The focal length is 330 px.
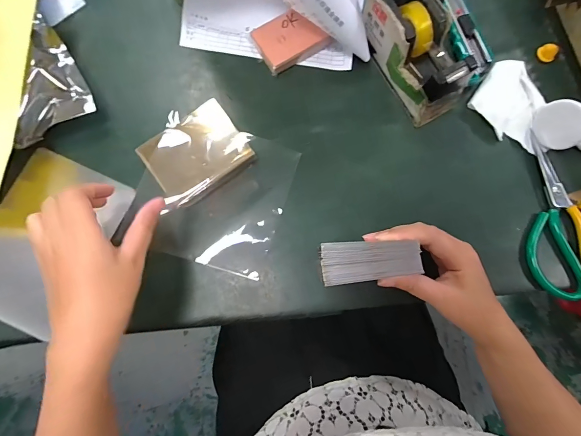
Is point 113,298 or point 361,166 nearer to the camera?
point 113,298

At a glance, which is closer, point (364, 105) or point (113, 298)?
point (113, 298)

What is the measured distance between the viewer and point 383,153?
38.7cm

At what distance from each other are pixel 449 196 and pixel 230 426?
42.2 centimetres

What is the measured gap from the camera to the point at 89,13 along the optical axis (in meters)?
0.424

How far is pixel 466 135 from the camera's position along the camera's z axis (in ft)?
1.211

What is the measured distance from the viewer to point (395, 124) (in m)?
0.389

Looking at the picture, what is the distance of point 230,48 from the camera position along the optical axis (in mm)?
415

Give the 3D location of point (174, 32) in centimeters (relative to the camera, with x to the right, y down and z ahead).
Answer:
(-13.9, -22.5, 41.6)

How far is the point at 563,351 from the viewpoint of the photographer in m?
0.996

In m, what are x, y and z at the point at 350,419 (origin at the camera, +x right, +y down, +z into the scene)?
(0.072, 0.241, 0.393)

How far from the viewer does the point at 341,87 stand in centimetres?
40.0

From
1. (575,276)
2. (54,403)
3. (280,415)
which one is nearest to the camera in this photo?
(54,403)

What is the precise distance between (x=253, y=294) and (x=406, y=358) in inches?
10.09

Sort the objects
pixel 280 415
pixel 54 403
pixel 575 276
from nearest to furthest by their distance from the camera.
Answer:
pixel 54 403 < pixel 575 276 < pixel 280 415

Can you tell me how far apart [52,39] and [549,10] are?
1.938 ft

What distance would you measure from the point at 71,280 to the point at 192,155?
6.51 inches

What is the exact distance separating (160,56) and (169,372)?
3.134ft

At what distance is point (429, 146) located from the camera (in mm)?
376

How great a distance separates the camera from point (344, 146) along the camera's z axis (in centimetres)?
38.5

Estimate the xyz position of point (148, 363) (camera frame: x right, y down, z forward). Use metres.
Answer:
(-0.426, 0.442, 1.048)

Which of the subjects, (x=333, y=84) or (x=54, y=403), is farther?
(x=333, y=84)

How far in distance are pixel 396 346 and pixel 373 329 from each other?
4.2 centimetres
